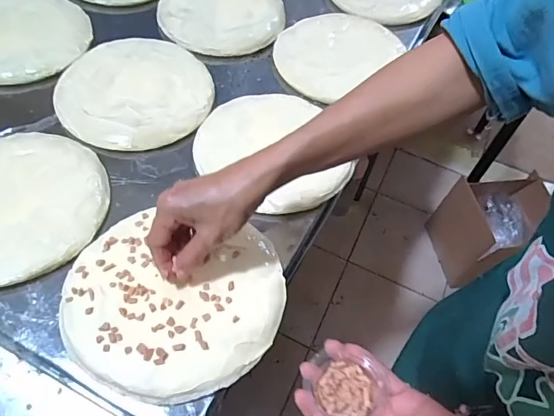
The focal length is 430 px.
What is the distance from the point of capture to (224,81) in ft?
2.066

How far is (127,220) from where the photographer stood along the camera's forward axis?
0.466 metres

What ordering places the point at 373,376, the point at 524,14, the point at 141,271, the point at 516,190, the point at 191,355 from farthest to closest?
1. the point at 516,190
2. the point at 141,271
3. the point at 191,355
4. the point at 373,376
5. the point at 524,14

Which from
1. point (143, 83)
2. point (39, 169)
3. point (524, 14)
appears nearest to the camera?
point (524, 14)

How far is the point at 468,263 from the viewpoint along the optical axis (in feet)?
4.142

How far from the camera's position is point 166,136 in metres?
0.544

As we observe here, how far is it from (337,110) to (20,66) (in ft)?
1.594

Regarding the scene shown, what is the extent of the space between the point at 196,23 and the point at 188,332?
1.598ft

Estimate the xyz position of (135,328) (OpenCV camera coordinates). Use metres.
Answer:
(-0.129, 0.109, 0.387)

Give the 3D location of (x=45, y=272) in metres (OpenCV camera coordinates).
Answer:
(-0.232, 0.064, 0.424)

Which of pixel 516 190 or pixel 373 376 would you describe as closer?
pixel 373 376

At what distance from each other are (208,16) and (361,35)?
242 millimetres

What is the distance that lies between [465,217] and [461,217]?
0.043 ft

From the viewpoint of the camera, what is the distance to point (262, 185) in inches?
13.80

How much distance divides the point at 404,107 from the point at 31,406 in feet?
1.394

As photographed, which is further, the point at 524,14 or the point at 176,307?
the point at 176,307

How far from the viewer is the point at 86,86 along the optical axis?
57.7 centimetres

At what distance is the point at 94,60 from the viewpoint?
604 mm

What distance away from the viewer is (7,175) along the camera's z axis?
480 millimetres

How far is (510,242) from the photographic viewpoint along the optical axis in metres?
1.224

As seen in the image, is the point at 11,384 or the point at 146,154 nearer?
the point at 11,384

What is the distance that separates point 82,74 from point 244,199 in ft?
1.259

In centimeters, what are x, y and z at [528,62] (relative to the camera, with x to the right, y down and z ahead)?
(18.1, -10.5, 30.9)
